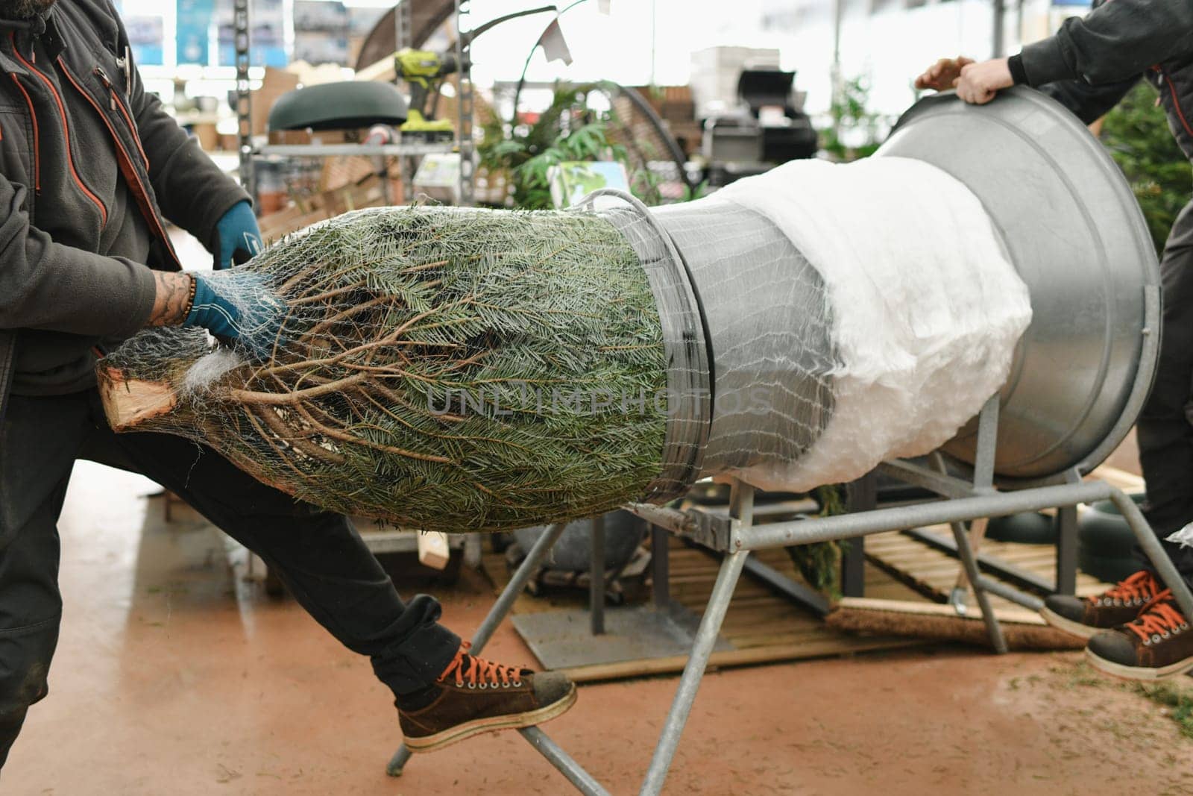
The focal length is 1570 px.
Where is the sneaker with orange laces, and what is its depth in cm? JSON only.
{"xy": [481, 702], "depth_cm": 288.9}
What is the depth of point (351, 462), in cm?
229.2
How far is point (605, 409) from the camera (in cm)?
233.3
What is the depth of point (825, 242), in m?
2.52
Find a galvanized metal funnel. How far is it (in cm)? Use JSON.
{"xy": [1057, 268], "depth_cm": 270.9}
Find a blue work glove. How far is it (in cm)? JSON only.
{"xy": [238, 310], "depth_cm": 235.5}
